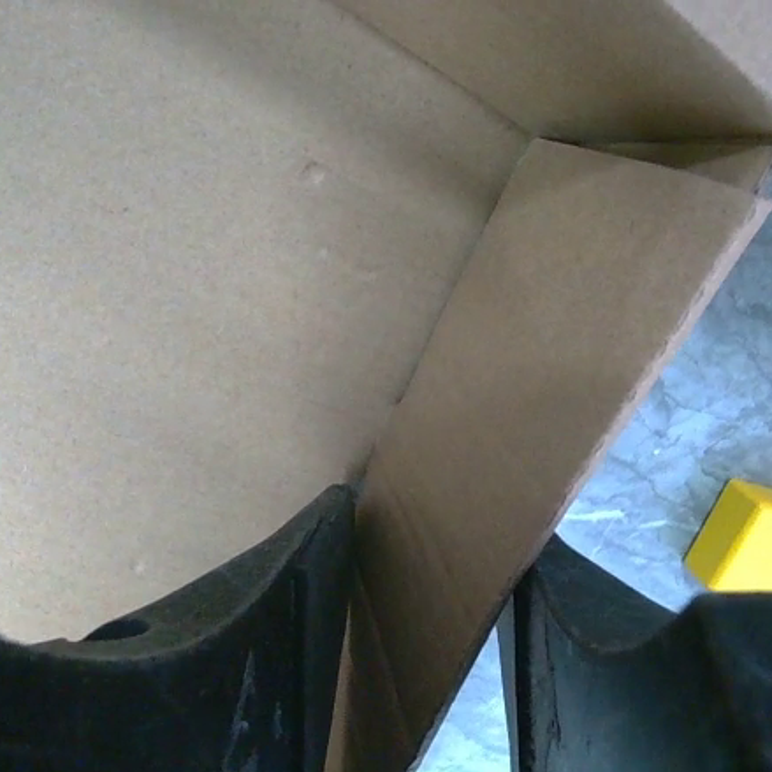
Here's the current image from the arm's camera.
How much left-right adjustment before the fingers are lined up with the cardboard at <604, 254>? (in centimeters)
2.5 cm to the right
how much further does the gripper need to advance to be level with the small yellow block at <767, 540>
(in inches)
approximately 0.3 in
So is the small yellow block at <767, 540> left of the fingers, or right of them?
right
